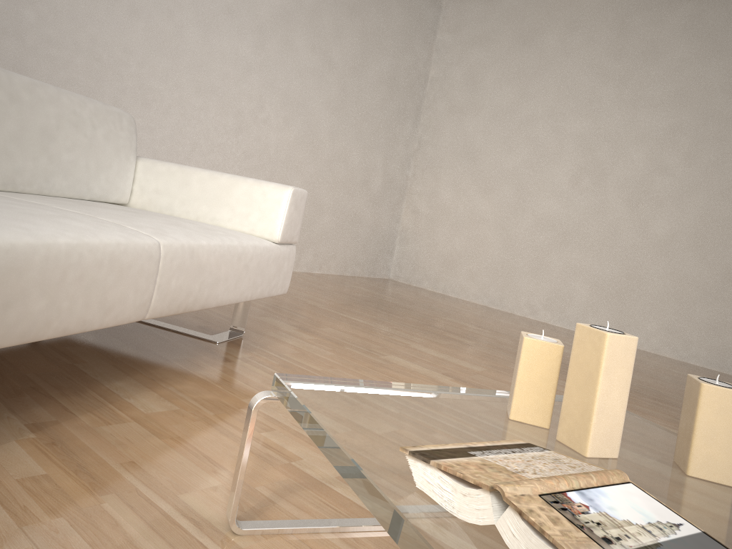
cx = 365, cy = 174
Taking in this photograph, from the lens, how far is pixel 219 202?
2209 mm

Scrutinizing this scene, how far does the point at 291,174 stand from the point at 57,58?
71.5 inches

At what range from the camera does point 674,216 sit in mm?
4256

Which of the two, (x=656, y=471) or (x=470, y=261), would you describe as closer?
(x=656, y=471)

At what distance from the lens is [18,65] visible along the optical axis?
10.4ft

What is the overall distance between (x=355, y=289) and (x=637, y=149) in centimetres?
225

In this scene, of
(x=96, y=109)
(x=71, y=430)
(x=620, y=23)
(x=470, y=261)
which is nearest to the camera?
(x=71, y=430)

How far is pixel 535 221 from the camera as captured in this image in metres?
4.89

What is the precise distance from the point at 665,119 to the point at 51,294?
427 centimetres

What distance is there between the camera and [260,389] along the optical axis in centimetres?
174

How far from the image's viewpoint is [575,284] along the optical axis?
4600 mm

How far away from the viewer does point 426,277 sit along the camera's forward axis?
214 inches

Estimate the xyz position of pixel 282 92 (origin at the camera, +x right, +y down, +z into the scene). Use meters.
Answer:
(-0.60, -0.58, 4.47)

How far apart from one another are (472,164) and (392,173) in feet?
2.32

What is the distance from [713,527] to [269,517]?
675 mm

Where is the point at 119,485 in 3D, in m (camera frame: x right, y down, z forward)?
(-0.42, 0.53, 1.06)

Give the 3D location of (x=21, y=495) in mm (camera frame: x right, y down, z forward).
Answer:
(-536, 500, 975)

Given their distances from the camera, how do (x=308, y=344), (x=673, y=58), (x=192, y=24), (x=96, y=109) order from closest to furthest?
1. (x=96, y=109)
2. (x=308, y=344)
3. (x=192, y=24)
4. (x=673, y=58)

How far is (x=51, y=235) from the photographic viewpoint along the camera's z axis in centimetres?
115

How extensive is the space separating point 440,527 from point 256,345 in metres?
1.70

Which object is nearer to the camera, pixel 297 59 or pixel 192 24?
pixel 192 24

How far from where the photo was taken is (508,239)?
500 cm
